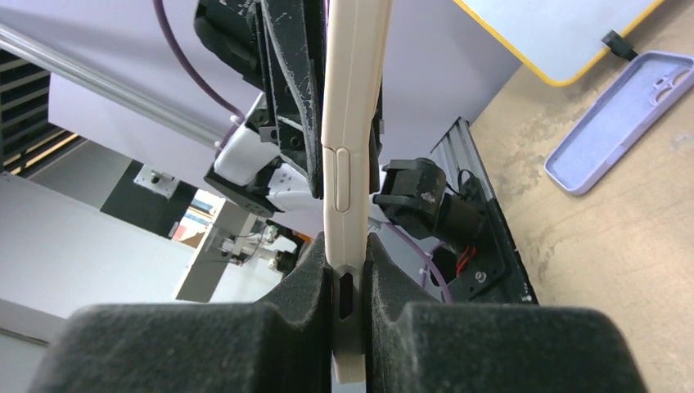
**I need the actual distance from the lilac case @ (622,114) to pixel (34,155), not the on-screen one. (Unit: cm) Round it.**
approximately 372 centimeters

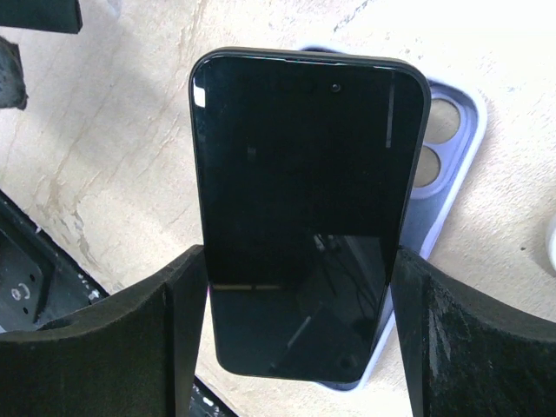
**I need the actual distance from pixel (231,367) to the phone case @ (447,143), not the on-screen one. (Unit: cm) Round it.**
approximately 14 centimeters

